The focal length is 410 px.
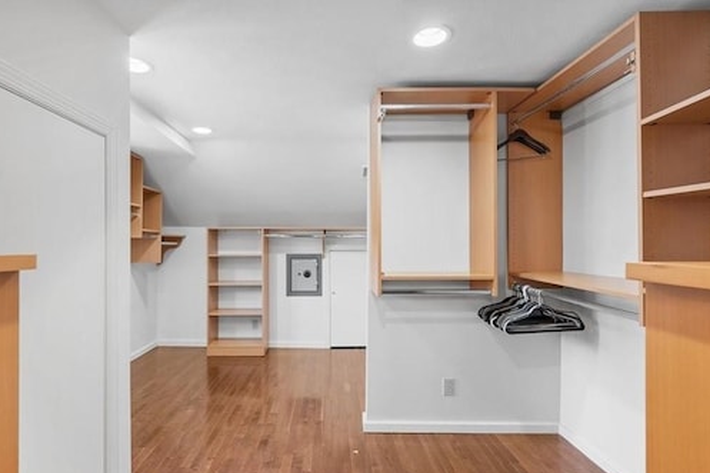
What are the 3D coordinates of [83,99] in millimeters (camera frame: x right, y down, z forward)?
(-1108, -558, 1592)

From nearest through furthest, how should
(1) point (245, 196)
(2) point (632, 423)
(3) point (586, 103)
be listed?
1. (2) point (632, 423)
2. (3) point (586, 103)
3. (1) point (245, 196)

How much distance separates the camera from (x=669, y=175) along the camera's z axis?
73.2 inches

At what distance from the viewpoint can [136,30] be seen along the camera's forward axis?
76.5 inches

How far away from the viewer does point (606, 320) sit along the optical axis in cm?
259

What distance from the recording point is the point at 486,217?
9.27ft

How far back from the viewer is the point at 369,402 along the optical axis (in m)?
3.02

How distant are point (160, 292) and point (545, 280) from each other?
498 centimetres

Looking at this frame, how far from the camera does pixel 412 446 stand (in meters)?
2.81

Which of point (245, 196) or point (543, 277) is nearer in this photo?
point (543, 277)

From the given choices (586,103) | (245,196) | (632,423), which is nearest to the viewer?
(632,423)

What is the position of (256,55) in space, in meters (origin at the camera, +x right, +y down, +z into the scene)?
(-0.56, -1.01, 2.26)

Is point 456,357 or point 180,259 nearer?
point 456,357

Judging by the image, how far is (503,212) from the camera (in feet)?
10.1

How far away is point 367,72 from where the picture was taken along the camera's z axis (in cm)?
257

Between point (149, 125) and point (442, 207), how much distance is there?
2433mm

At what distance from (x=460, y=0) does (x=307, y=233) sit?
4004 mm

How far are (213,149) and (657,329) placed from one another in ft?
13.8

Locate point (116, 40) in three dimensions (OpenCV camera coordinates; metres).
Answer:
(-1.12, -0.92, 1.85)

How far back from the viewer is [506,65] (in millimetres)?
2563

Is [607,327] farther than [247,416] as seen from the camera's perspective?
No

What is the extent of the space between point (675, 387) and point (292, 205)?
4.73 metres

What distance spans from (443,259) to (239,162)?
8.45ft
